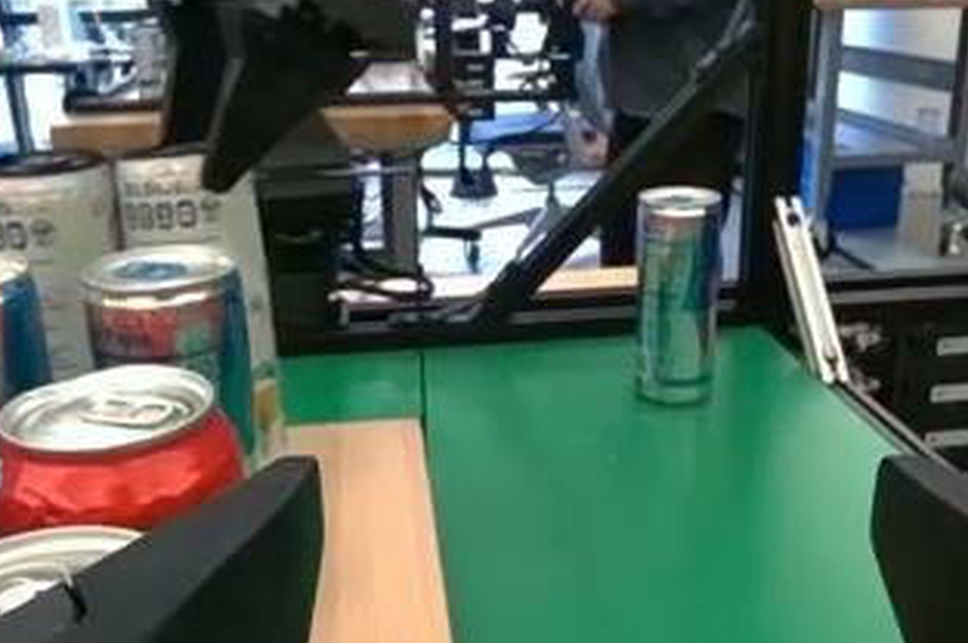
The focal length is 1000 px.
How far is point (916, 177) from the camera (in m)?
4.582
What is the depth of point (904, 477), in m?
0.101
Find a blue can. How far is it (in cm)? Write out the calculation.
Location: (165, 289)
Edge pixels: (98, 366), (248, 349)
Span in the image = √((248 − 98)² + (366 − 349)²) = 151 px
True span ≈ 5.0 cm
Depth = focal length × true span / span in the image = 1000 × 5.0 / 151 = 33.1 cm
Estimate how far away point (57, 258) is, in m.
0.412
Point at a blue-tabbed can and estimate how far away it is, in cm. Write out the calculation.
Location: (678, 211)
Edge pixels: (680, 187), (680, 403)
Span in the image = 403 − 187 = 216 px
True span ≈ 14.7 cm
Depth = focal length × true span / span in the image = 1000 × 14.7 / 216 = 68.1 cm
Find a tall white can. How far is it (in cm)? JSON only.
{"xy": [47, 221], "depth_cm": 40.7}
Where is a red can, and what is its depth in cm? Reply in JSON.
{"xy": [115, 440], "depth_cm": 25.4}
